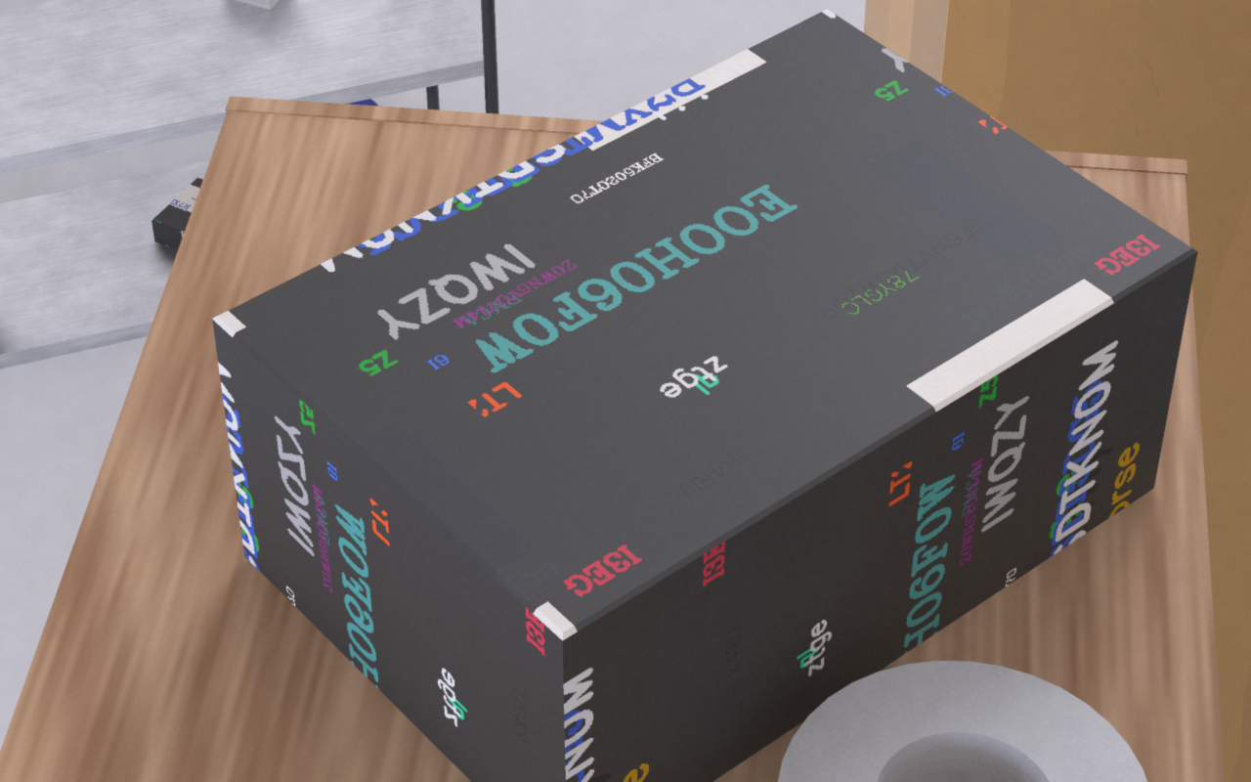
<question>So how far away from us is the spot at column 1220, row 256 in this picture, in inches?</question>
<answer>52.2 inches</answer>
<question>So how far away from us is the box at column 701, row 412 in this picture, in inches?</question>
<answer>19.3 inches</answer>
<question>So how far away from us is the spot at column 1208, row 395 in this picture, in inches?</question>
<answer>54.7 inches</answer>
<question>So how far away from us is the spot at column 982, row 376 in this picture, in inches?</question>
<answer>19.6 inches</answer>
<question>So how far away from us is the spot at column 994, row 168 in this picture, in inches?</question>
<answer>21.3 inches</answer>
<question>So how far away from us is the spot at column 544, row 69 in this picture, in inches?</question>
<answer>104.1 inches</answer>
